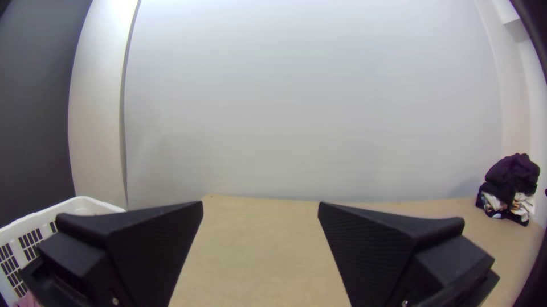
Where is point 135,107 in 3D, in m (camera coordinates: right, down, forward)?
(-0.449, -0.180, 0.593)

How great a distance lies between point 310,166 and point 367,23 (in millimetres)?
513

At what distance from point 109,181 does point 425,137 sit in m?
1.281

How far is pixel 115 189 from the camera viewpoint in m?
0.691

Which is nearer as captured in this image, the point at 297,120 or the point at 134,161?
the point at 297,120

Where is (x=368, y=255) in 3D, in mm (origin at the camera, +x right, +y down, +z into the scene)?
(42, 38, 61)

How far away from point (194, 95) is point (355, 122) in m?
0.495

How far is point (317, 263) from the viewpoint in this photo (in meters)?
0.244

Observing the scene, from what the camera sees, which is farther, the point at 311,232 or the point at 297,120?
the point at 297,120

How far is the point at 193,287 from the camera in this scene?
0.194 meters

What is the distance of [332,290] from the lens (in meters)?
0.188

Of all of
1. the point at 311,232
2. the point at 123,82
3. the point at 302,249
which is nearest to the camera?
the point at 302,249

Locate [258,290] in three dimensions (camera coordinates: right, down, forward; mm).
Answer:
(-1, 161, 197)

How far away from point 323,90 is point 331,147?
6.67 inches

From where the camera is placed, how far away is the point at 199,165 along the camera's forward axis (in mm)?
604

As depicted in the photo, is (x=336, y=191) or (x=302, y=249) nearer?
(x=302, y=249)

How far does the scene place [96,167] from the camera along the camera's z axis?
688mm

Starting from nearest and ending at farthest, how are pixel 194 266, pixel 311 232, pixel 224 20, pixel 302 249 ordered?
pixel 194 266 < pixel 302 249 < pixel 311 232 < pixel 224 20

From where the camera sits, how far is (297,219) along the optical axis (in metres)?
0.372

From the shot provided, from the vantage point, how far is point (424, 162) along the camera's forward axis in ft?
1.688

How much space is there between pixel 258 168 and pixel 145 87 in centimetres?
48.4

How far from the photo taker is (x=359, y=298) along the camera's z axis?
0.061 meters

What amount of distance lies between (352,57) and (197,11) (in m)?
0.516
